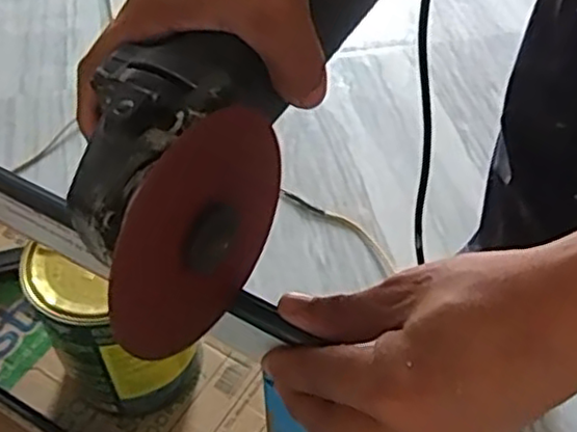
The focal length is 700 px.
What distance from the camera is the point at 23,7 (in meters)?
1.435

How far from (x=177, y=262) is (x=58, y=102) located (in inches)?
40.72

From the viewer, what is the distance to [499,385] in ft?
0.815

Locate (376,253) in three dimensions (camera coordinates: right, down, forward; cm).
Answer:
(12.0, 5.3, 97.2)

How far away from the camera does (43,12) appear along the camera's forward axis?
1407mm

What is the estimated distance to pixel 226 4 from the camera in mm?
300

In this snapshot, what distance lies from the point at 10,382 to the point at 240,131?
2.318ft

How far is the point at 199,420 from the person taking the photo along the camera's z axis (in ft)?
2.680

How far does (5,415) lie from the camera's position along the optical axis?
813 millimetres

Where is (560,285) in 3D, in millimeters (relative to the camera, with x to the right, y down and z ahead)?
(95, 24, 249)

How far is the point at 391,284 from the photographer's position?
0.934ft

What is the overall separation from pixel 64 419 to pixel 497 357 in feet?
2.246

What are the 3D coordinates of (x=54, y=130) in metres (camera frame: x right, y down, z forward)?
(-0.386, -0.140, 1.146)

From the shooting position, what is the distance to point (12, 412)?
808mm

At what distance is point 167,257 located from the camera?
0.831ft
